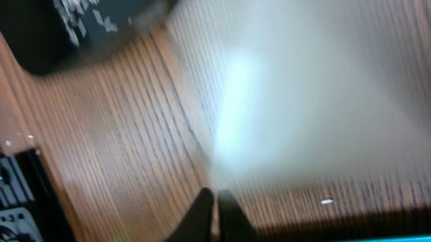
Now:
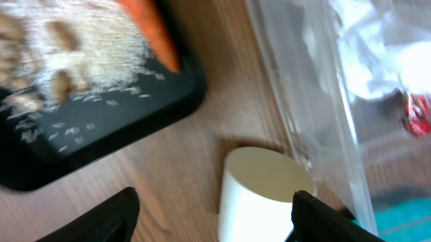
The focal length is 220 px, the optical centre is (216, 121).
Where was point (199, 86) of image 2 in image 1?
out of view
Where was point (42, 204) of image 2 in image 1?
[81, 116]
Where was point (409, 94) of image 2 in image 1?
out of view
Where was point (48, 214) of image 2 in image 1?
[87, 129]
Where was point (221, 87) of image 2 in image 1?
out of view
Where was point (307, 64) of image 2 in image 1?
out of view
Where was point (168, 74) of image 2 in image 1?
out of view
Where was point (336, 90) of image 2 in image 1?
out of view
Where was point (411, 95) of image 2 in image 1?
out of view
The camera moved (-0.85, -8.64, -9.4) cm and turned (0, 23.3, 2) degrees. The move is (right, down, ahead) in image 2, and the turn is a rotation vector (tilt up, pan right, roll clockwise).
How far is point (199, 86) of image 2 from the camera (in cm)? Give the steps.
Match in image 1: out of view, so can't triangulate
Depth ≈ 20.4 cm
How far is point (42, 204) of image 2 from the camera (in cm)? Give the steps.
Match in image 1: (81, 116)
Lens distortion: small
Corrected for the turn = (81, 116) rotated by (0, -23.3, -2) degrees = (-96, 123)
Parallax in x = -96 - 42 = -138 px
Pixels from centre = -96 - 216 = -312 px
Depth = (focal length * move right - pixels from centre * move ahead) / parallax = (220 * (-0.85) - (-312) * (-9.4)) / (-138) = (-187 - 2932.8) / (-138) = -3119.8 / (-138) = 22.6 cm
